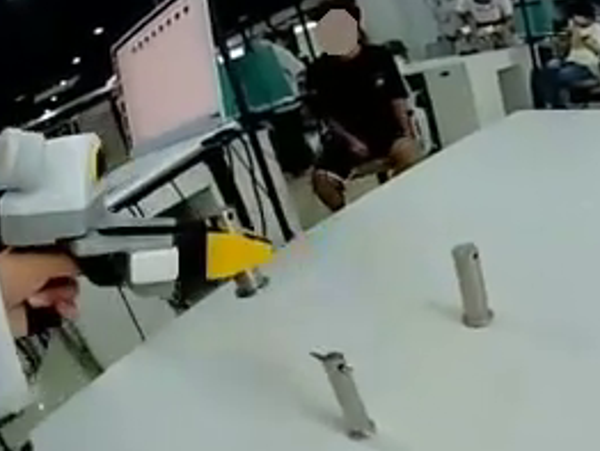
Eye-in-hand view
Prompt: Quick one: depth of the spot at pixel (493, 307)?
Response: 0.37 metres

Prompt: Estimate the distance between the camera and the spot at pixel (523, 60).
Response: 3.69 metres

Prompt: Distance from camera to the spot at pixel (95, 362) minus distance to the spot at pixel (495, 184): what is it?
Response: 1.66 metres

Prompt: Compute the depth of the spot at pixel (452, 49) in camera coordinates.
Response: 4.84 metres

Prompt: Does the spot at pixel (578, 301) or the spot at pixel (553, 76) sit farther from the camera?
Response: the spot at pixel (553, 76)

Prompt: Measure the spot at pixel (523, 60) to the spot at pixel (452, 49), straight line.
Response: 1.27 metres

